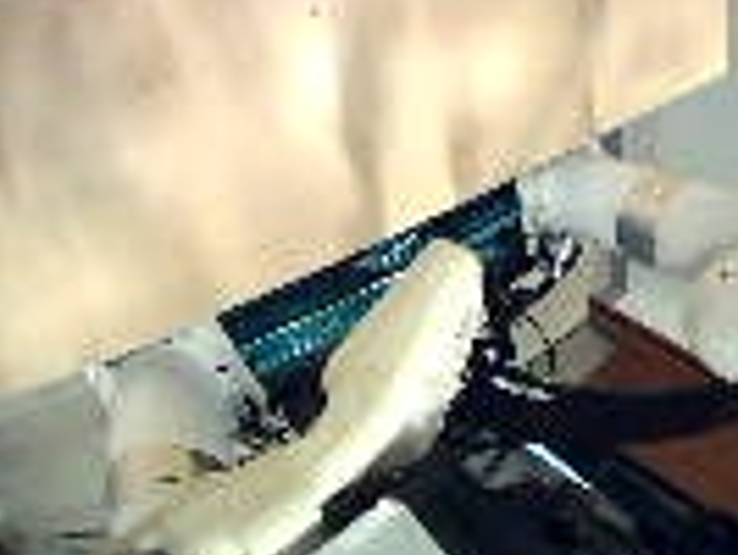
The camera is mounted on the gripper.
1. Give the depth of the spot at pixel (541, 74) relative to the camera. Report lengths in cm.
33 cm
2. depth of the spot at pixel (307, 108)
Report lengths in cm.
29 cm
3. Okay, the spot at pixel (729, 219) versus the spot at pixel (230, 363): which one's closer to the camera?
the spot at pixel (729, 219)
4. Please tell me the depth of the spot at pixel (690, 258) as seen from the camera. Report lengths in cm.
28 cm
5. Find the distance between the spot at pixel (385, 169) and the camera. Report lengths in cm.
33 cm
